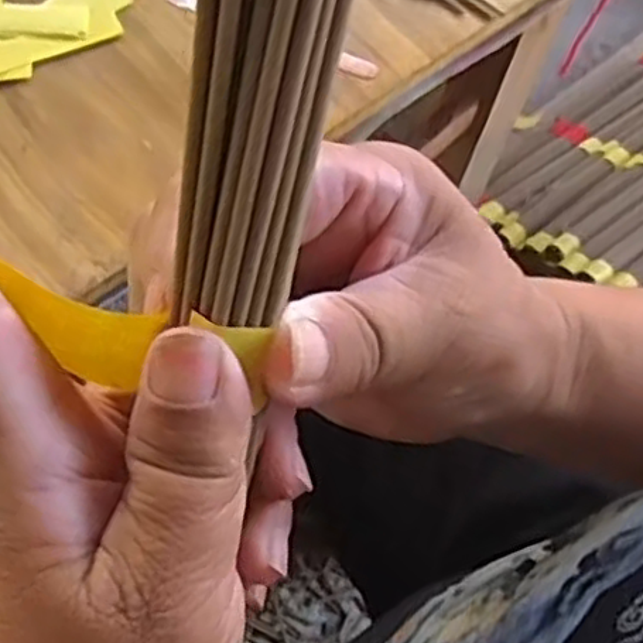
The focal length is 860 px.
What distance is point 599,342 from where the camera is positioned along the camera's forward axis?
9.81 inches

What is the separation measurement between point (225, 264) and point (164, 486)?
0.04 meters

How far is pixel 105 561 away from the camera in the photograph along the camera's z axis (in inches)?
5.95

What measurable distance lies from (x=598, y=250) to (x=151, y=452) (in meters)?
0.72

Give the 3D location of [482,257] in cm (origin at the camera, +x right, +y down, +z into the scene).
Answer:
(3.6, -1.4, 20.6)

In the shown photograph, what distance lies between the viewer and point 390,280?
192mm

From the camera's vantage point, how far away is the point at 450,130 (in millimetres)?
708

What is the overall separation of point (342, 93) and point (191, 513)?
0.36m

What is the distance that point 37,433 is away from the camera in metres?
0.16

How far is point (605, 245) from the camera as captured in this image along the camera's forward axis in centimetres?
82.2

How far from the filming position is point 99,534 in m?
0.16

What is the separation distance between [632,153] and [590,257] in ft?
0.52

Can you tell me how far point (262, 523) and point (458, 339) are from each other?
59mm

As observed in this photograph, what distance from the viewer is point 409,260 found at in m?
0.20

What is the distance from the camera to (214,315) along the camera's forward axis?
0.515ft

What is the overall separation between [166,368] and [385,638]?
0.27 meters

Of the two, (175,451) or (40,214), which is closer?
(175,451)

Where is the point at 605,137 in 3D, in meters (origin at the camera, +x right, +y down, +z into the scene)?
(0.287, -0.188, 0.941)

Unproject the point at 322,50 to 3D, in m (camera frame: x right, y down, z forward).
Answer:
(0.000, -0.042, 0.138)
